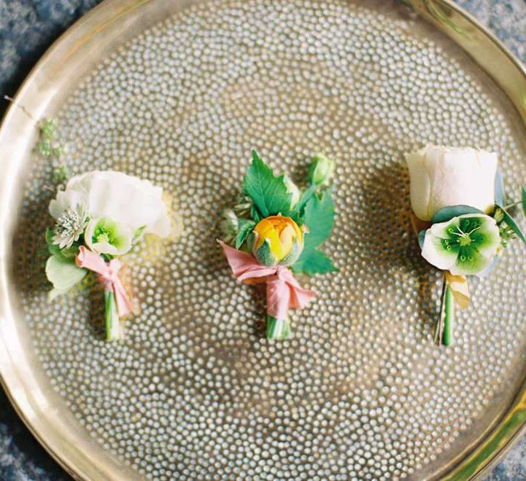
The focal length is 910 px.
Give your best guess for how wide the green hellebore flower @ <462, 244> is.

About 43 mm across.

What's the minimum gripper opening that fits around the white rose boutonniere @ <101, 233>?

Somewhere near 64 mm.

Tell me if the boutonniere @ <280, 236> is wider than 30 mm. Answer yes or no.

yes

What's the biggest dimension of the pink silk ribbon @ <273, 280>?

Approximately 60 mm.

